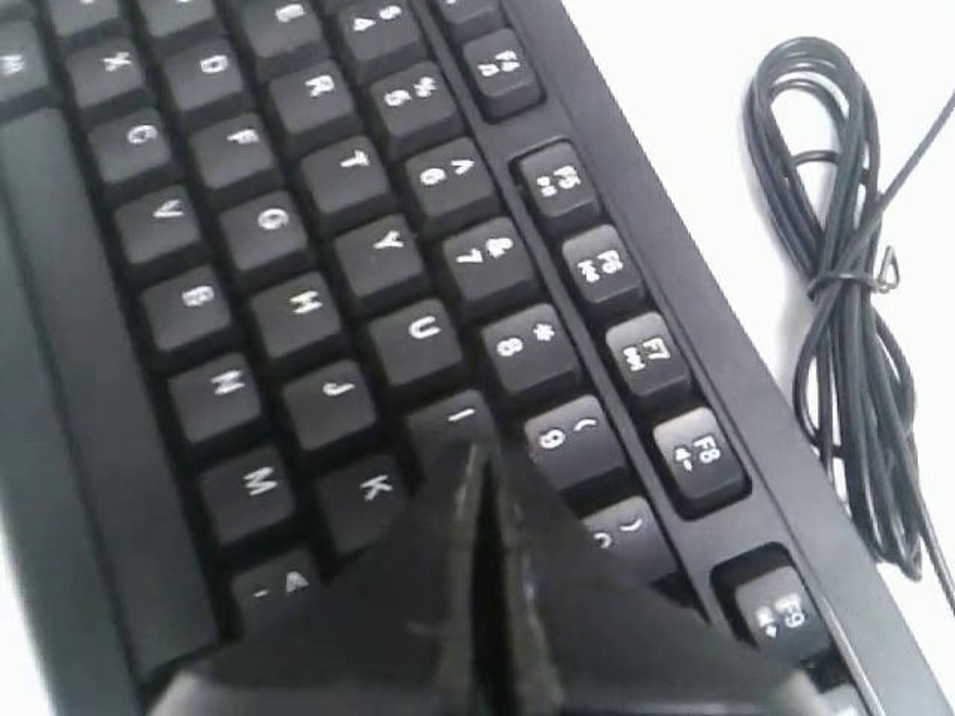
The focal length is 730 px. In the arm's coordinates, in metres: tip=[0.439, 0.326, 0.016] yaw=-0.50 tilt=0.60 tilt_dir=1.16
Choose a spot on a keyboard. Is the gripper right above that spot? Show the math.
Keyboard: pixel (320, 237)
Going straight down, the gripper lands at: (486, 533)
Offset right in the picture ≈ -0.032 m
Offset up in the picture ≈ 0.055 m
Picture right, in the arm's axes = (cos(yaw), sin(yaw)) = (cos(-0.50), sin(-0.50)) = (0.878, -0.479)
Picture up, in the arm's axes = (-sin(yaw), cos(yaw)) = (0.479, 0.878)
Move = offset right * picture right + offset up * picture up = -0.032 * (0.878, -0.479) + 0.055 * (0.479, 0.878) = (-0.002, 0.064) m
Goal = tip + move = (0.439, 0.326) + (-0.002, 0.064) = (0.437, 0.390) m
Length of the move = sqrt((-0.002)^2 + 0.064^2) = 0.064 m
Lined up (within 0.02 m)? 0.064 >= 0.02, so no
